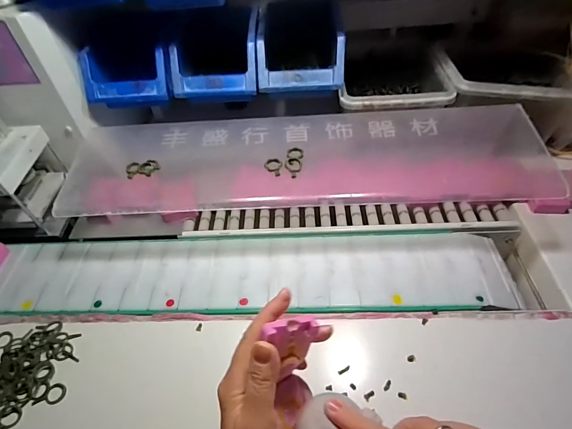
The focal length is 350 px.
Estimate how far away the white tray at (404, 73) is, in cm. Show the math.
Edge pixels: (338, 97), (456, 91)
Real size ~ 18.8 cm
Size in pixels = sqrt((456 - 338)**2 + (97 - 91)**2) = 118 px
Depth = focal length * real size / size in pixels = 350 * 18.8 / 118 = 55.8 cm
